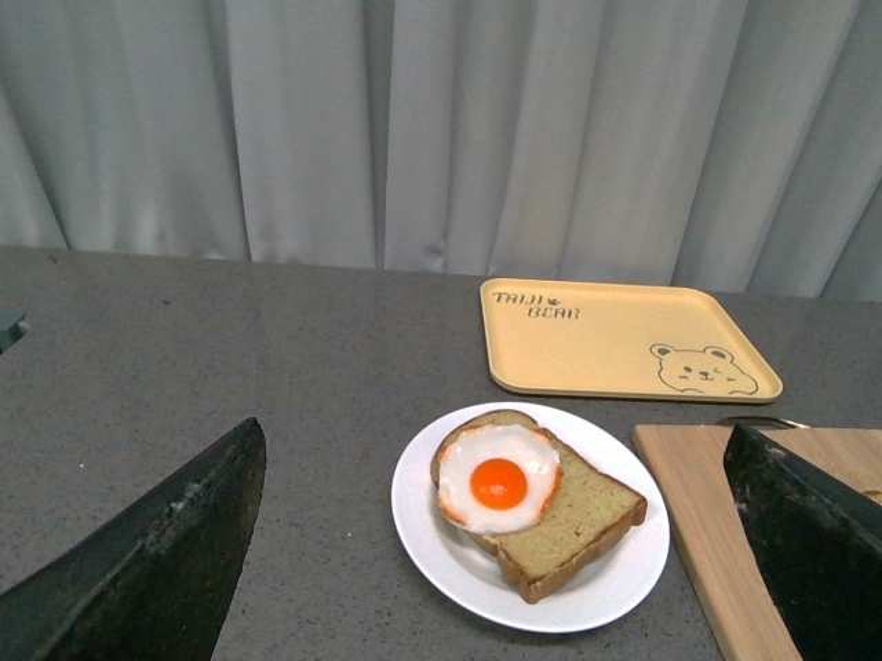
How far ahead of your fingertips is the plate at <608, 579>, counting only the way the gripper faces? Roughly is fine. About 0.16 m.
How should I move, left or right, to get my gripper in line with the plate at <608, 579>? For the plate at <608, 579>, it's right.
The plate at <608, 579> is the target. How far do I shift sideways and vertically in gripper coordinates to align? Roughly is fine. Move the gripper 0.10 m to the right and 0.25 m down.
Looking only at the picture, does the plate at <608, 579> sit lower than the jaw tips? Yes.
